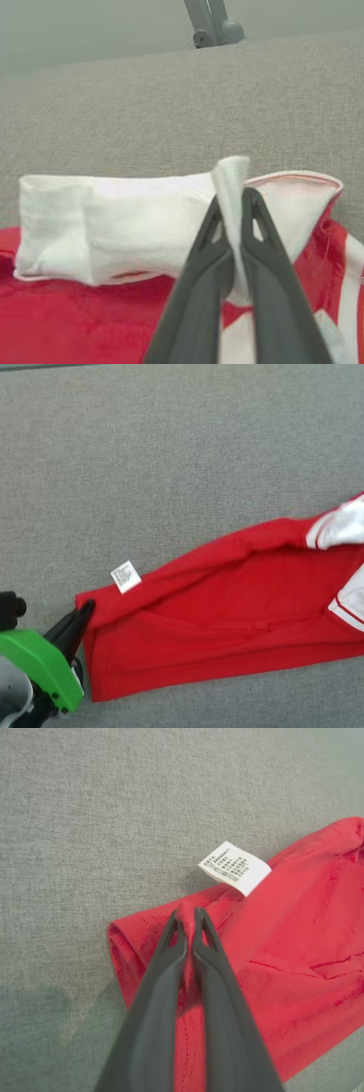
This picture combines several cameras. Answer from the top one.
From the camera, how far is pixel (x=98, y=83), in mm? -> 369mm.
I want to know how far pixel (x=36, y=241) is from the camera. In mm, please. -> 195mm.
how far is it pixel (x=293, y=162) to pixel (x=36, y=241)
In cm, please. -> 16.2cm.
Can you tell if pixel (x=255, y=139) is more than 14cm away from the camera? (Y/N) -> Y.
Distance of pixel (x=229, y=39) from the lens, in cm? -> 62.5cm.
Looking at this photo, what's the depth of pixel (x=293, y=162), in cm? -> 21.8cm.
